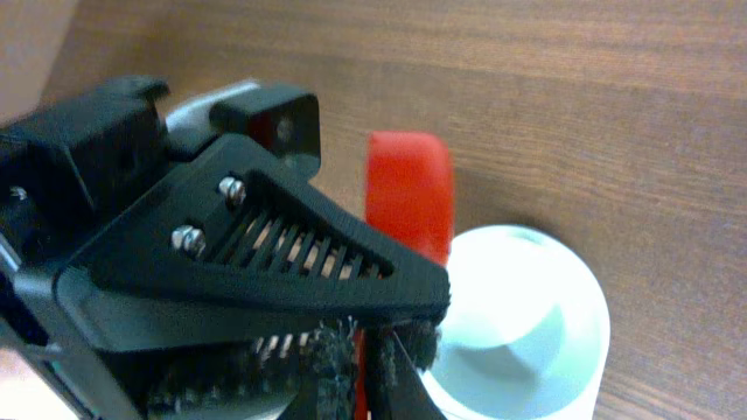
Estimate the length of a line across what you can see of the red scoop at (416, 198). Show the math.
True size ≈ 2.8 cm
Opposite edges: (365, 198), (453, 198)
Apparent size = 453 - 365 = 88 px
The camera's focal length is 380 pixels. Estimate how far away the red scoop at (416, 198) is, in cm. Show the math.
Depth = focal length * true size / apparent size = 380 * 2.8 / 88 = 12.1 cm
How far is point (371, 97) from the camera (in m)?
0.422
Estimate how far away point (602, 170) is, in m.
0.326
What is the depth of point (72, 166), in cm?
8.0
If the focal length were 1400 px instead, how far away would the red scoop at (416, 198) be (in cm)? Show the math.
Depth = focal length * true size / apparent size = 1400 * 2.8 / 88 = 44.5 cm
